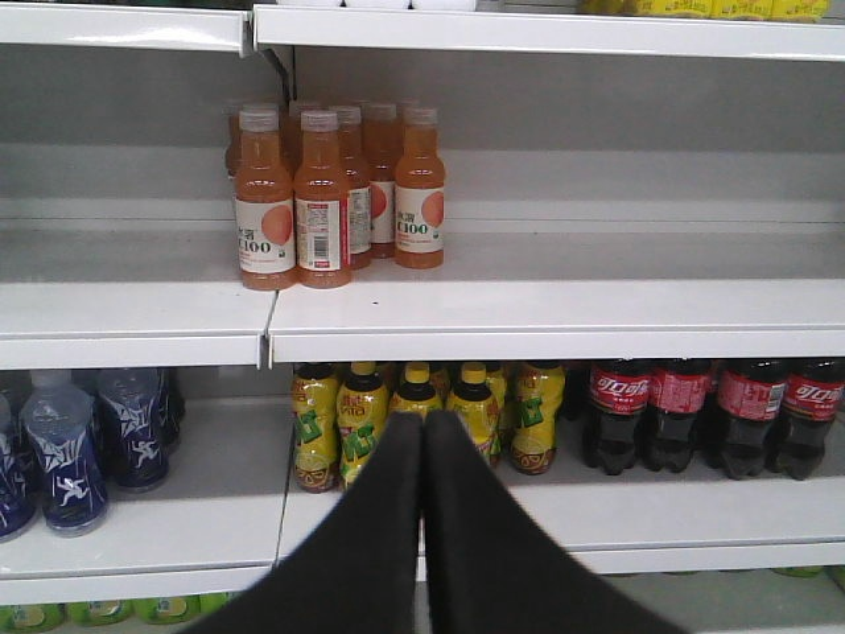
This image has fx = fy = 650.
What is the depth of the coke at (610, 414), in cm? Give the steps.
Physical size ≈ 6.4 cm
Endpoints: (591, 412), (639, 418)
Size in pixels = √((639 - 591)² + (418 - 412)²) = 48 px
Distance = focal length × physical size / size in pixels = 650 × 6.4 / 48 = 86.7 cm
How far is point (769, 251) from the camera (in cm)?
93.7
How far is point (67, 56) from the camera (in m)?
0.841
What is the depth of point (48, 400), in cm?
73.5
